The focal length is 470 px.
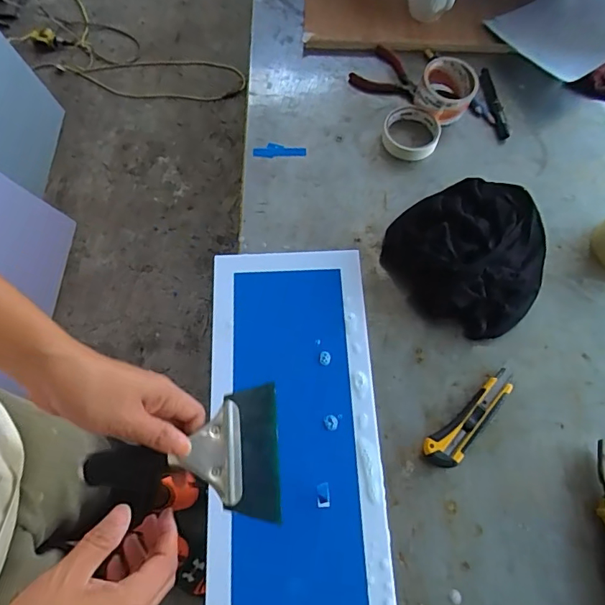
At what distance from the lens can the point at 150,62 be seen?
179.4 cm

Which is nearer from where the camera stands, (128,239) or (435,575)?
(435,575)

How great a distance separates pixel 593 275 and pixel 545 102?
0.304 meters

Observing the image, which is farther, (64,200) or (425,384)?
(64,200)

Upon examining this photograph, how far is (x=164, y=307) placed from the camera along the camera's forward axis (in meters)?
1.435

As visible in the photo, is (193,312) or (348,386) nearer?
(348,386)

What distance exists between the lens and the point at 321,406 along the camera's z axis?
58.2cm

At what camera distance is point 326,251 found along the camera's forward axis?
0.660 m

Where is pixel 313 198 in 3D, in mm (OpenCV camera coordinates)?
(16, -153, 700)

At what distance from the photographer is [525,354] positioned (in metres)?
0.609

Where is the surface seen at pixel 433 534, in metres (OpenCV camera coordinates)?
(0.147, 0.260, 0.531)

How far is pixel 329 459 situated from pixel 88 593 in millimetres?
297

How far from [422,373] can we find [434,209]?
0.218 metres

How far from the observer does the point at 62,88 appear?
169.9 centimetres

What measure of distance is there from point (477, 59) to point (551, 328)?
465 mm

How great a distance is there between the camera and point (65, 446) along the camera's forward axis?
0.543 metres

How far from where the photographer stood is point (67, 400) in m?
0.359

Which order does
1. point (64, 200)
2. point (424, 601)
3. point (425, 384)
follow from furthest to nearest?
point (64, 200)
point (425, 384)
point (424, 601)

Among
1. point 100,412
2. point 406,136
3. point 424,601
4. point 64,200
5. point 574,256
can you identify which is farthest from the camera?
point 64,200

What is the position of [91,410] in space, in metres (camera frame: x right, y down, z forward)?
(-0.159, 0.082, 0.359)

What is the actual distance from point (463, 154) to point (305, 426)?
1.558 feet

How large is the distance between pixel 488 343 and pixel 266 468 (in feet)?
1.140

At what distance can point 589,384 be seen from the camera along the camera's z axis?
59.8cm
